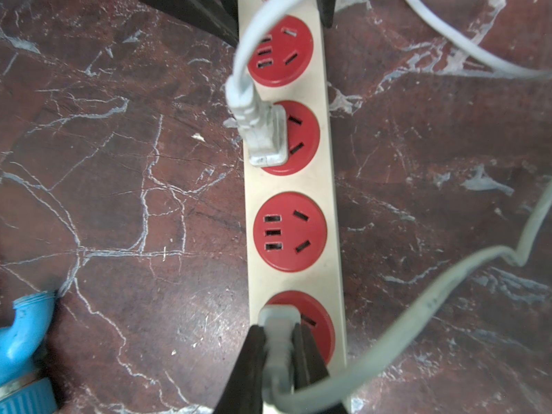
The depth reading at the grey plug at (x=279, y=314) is 100 millimetres.
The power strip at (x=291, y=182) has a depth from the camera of 119 millimetres.
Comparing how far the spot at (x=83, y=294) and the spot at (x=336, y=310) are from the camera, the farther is the spot at (x=83, y=294).
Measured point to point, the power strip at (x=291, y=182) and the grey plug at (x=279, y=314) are 58 millimetres apart.
